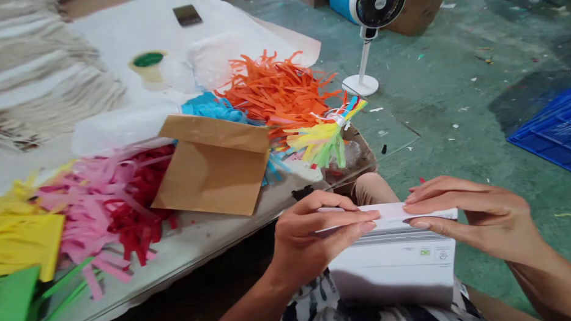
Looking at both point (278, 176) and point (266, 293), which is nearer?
point (266, 293)

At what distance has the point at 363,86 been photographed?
1.419 m

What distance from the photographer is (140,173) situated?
411 mm

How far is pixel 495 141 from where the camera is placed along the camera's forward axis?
3.579 feet

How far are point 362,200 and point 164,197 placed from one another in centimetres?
53.1

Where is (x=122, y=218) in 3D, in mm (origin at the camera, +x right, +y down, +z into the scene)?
(-275, 133, 398)

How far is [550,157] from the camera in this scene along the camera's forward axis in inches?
37.66

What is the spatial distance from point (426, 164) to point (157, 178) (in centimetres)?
134.2

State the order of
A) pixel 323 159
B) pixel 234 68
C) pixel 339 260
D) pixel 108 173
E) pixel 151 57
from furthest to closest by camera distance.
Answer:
pixel 151 57
pixel 234 68
pixel 108 173
pixel 323 159
pixel 339 260

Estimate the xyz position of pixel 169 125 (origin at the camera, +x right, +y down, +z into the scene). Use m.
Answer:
(-0.184, -0.076, 0.363)

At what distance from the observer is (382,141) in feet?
3.968

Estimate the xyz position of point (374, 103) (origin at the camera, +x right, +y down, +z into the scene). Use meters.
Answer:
(0.722, -0.609, 1.437)

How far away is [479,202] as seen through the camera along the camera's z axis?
0.144 metres

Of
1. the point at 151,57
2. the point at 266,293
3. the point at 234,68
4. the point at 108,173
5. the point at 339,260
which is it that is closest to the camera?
the point at 266,293

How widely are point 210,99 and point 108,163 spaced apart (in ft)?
0.895

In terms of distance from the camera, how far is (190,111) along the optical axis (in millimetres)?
506

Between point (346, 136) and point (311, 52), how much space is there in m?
0.599

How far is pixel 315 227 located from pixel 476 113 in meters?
1.813

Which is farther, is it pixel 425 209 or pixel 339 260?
pixel 339 260

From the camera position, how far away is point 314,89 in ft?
1.502

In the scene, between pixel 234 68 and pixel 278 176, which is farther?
pixel 234 68

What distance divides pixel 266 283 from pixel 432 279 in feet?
0.671

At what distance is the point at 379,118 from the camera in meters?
1.291
